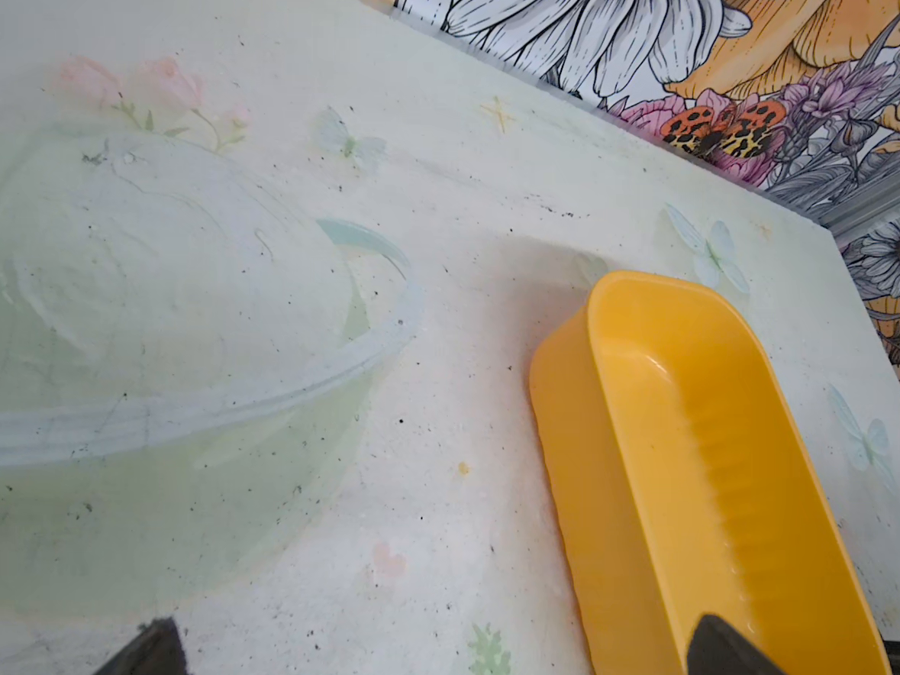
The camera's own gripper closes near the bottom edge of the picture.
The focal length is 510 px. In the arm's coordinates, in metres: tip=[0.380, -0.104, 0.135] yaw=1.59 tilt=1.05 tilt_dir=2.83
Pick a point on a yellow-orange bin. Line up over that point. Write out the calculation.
Yellow-orange bin: at (689, 496)
Going straight down, the gripper lands at: (272, 658)
Offset right in the image ≈ 0.262 m
Offset up in the image ≈ 0.085 m
Image right, in the arm's axes = (cos(yaw), sin(yaw)) = (cos(1.59), sin(1.59)) = (-0.019, 1.000)
Image up, in the arm's axes = (-sin(yaw), cos(yaw)) = (-1.000, -0.019)
Move = offset right * image right + offset up * image up = 0.262 * (-0.019, 1.000) + 0.085 * (-1.000, -0.019) = (-0.090, 0.260) m
Target = tip + move = (0.380, -0.104) + (-0.090, 0.260) = (0.290, 0.156) m
Distance to move = sqrt((-0.090)^2 + 0.260^2) = 0.275 m
Already lined up (within 0.02 m)? 0.275 >= 0.02, so no
